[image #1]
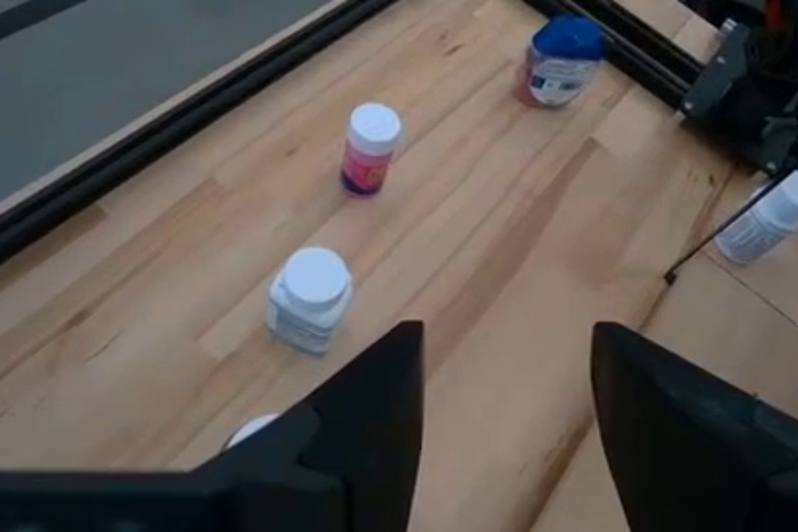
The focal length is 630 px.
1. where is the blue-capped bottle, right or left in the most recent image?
Right
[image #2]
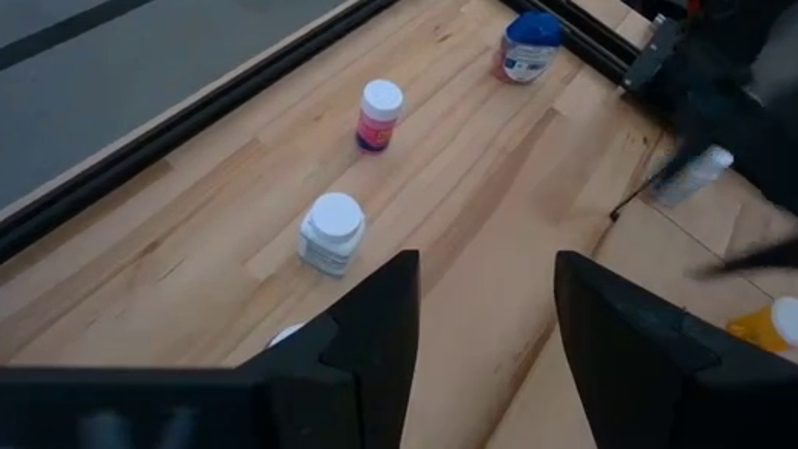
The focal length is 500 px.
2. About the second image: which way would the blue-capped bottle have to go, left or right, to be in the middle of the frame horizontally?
Left
